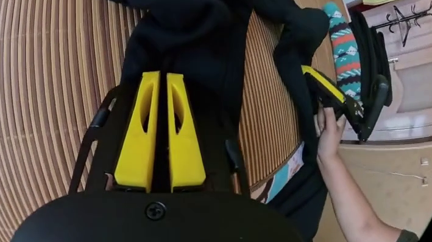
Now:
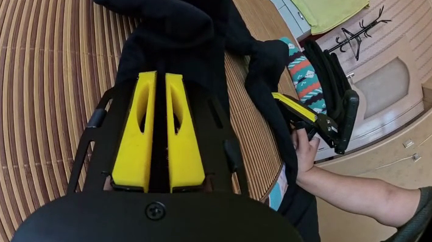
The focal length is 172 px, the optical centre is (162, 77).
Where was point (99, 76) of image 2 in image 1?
[112, 51]
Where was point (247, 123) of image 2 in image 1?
[267, 98]
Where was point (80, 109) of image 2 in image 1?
[94, 84]
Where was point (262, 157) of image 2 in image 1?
[276, 136]
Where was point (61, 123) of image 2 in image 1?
[76, 98]
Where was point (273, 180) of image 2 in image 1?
[284, 160]
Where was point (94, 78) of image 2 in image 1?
[107, 53]
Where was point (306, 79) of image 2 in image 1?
[346, 56]
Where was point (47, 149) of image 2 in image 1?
[65, 120]
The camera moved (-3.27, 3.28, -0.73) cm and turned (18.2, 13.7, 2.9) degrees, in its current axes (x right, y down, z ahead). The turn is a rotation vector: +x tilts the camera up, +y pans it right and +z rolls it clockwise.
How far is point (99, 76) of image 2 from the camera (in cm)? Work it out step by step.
In image 1: (112, 51)
Lens distortion: small
With the camera's turn undone = (112, 51) rotated by (-18.2, -13.7, -2.9) degrees = (62, 111)
Disparity in x = 62 − 99 = -37 px
Pixels from centre = 62 − 162 = -100 px
Depth = (focal length × move right − pixels from centre × move ahead) / disparity = (172 × (-3.27) − (-100) × (-0.73)) / (-37) = (-562.44 − 73) / (-37) = -635.44 / (-37) = 17.2 cm
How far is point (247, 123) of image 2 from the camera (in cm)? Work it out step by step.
In image 1: (267, 98)
Lens distortion: too large to triangulate
Estimated depth ≈ 27.7 cm
